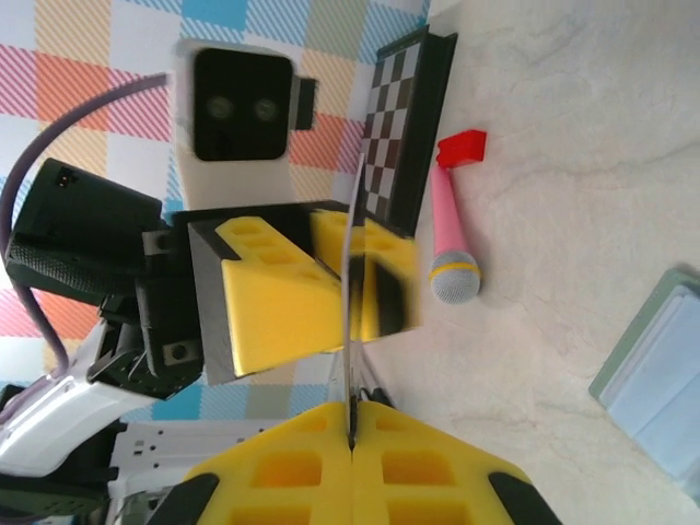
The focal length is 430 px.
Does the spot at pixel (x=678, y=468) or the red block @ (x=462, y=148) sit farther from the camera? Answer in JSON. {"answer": "red block @ (x=462, y=148)"}
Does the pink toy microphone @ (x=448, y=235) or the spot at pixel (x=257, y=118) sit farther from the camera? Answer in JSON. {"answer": "pink toy microphone @ (x=448, y=235)"}
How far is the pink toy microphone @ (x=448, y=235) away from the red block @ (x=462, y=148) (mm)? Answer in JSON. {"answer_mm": 98}
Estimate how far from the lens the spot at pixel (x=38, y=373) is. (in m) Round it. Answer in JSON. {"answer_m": 0.70}
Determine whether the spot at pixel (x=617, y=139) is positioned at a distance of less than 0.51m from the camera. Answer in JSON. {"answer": true}
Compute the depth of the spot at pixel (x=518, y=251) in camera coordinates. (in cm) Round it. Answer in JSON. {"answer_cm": 39}
